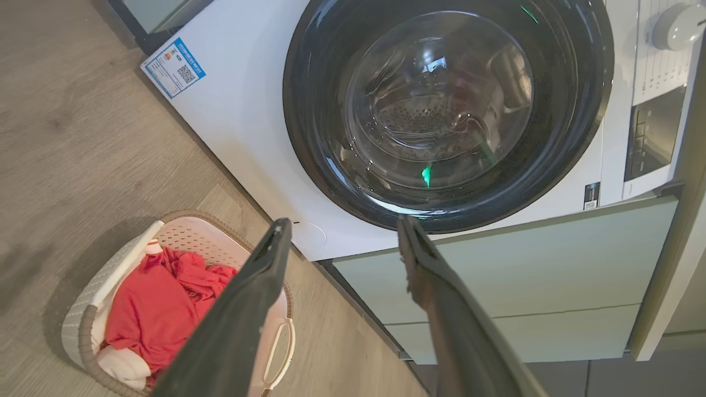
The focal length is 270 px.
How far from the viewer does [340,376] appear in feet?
2.75

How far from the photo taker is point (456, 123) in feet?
1.54

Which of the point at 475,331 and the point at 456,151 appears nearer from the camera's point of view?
the point at 475,331

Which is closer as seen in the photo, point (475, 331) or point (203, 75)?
point (475, 331)

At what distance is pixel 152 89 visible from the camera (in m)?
0.53

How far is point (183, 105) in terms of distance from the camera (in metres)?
0.52

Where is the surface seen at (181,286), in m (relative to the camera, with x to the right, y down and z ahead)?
(-0.270, 0.153, 0.424)

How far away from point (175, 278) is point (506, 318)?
3.102 ft

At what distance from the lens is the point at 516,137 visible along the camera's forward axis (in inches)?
17.92

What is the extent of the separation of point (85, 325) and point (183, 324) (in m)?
0.16

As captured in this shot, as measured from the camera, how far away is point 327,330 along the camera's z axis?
83.6 cm

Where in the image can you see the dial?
[681,25]

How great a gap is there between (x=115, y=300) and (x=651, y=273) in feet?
3.63

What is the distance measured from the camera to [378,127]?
49.2 cm

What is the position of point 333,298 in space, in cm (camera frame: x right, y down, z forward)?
(-6.1, 36.5, 91.4)

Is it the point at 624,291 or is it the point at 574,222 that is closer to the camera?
the point at 574,222

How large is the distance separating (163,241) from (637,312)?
121.9 centimetres

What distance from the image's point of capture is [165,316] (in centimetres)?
38.5
